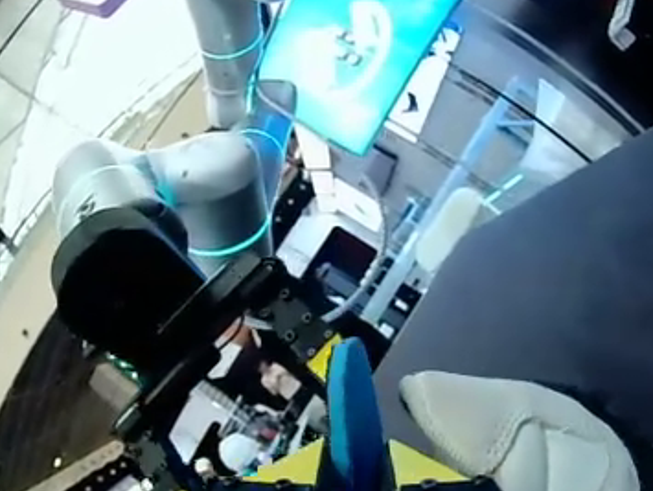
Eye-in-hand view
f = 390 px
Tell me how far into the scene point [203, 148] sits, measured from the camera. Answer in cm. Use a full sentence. From the lens, point [203, 148] is about 35 centimeters away.
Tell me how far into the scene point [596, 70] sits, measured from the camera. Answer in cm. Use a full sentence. From the lens, point [596, 70] is about 129 centimeters away.
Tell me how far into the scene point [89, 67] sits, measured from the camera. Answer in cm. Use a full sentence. From the lens, point [89, 67] is about 406 centimeters away.
